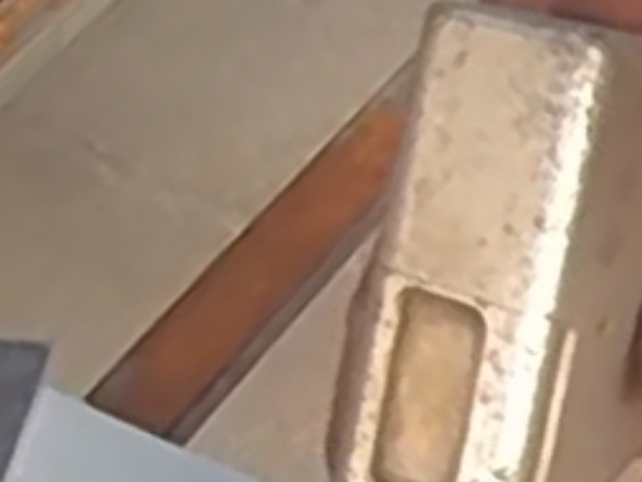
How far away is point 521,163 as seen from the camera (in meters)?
0.247

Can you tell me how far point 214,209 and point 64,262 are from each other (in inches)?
10.55

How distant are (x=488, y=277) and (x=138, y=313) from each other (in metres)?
1.887

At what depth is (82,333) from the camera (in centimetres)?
206.2

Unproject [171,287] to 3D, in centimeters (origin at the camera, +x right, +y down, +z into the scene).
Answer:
(-19.5, 6.1, 218.0)

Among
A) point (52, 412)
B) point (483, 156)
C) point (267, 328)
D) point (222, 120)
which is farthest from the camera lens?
point (222, 120)

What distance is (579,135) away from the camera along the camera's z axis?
0.244 m

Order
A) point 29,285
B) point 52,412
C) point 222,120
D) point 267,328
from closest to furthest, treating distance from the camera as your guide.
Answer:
1. point 52,412
2. point 267,328
3. point 29,285
4. point 222,120

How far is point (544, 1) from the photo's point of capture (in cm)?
28.7

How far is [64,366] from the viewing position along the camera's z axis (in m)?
2.037

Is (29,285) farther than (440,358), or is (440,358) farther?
(29,285)

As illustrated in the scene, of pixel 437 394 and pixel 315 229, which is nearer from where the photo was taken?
pixel 437 394

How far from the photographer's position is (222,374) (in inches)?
26.90

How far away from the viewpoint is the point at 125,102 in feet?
7.276

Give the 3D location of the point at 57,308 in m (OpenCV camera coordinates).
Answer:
(-0.321, 0.082, 2.043)

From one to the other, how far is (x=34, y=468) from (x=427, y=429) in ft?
0.895

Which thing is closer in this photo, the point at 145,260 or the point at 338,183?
the point at 338,183

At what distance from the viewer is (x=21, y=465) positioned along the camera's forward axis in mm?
513

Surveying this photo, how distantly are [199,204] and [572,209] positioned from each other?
2.016 m

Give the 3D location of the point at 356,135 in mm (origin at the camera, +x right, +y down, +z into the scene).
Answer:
(17, -51, 804)

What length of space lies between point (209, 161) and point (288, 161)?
137 millimetres

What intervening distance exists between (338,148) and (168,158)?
1.465 m

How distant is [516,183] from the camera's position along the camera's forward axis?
0.813ft
